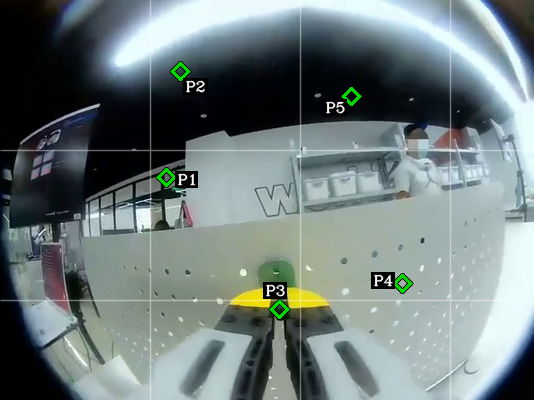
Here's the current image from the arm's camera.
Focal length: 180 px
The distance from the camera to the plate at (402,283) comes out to 0.11 m.
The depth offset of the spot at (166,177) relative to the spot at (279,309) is 3.49 m.
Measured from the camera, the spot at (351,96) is 2.10 m away.
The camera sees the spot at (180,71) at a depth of 1.42 m.
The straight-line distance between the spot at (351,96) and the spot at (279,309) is 2.85 m.
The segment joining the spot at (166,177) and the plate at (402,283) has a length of 4.25 m.
